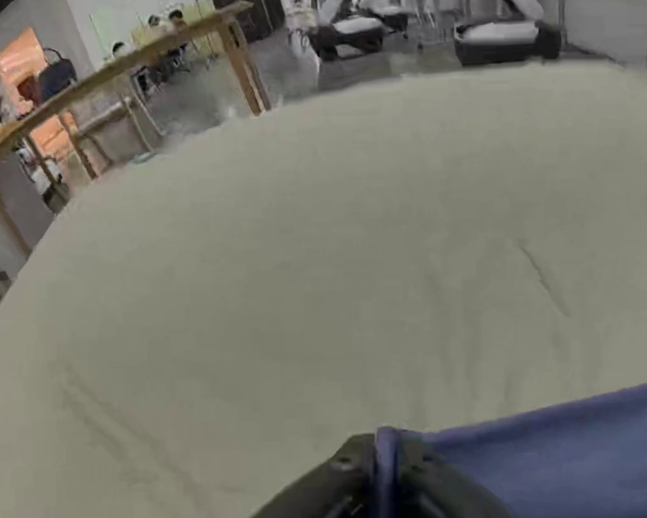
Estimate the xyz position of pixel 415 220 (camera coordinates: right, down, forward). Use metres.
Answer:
(0.094, -0.041, 0.364)

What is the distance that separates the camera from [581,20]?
2.03 m

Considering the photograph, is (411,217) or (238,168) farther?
(238,168)

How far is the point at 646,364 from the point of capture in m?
0.18

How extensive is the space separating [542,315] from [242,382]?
0.787 ft

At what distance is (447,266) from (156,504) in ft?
1.00

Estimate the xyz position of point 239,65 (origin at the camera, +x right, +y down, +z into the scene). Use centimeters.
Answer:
(-37.7, -81.4, 138.4)

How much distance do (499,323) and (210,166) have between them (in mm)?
574

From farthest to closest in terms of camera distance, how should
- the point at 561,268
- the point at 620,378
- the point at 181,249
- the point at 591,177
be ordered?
the point at 181,249 → the point at 591,177 → the point at 561,268 → the point at 620,378

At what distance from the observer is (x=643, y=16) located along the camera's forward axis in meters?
1.45

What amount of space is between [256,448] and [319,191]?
0.32 m

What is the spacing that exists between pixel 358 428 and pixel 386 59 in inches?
131.75

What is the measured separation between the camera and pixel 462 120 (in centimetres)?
53.0

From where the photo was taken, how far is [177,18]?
4589 millimetres

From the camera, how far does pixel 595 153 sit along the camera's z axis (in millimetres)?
380

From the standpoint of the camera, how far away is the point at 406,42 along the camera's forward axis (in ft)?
10.84

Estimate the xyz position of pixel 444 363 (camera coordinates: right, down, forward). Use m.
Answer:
(0.084, 0.073, 0.236)

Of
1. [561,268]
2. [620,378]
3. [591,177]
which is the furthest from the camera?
[591,177]

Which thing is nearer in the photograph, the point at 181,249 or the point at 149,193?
the point at 181,249

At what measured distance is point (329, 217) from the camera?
409mm

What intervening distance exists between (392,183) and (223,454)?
34.3 centimetres

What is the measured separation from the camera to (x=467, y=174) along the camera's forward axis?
1.335 ft
